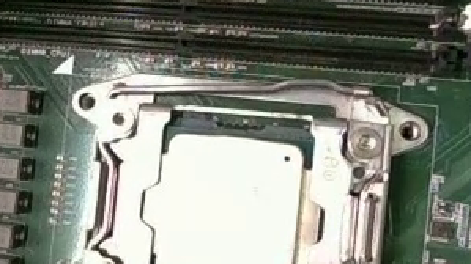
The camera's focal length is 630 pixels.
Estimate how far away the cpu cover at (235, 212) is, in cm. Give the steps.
Physical span ~ 8.1 cm
Endpoints: (95, 199), (384, 227)
Apparent span = sqrt((384 - 95)**2 + (227 - 199)**2) = 290 px
Distance = focal length * physical span / apparent span = 630 * 8.1 / 290 = 17.6 cm
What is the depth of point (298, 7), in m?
0.179
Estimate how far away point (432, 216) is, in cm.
17.0
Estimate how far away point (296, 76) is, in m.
0.179
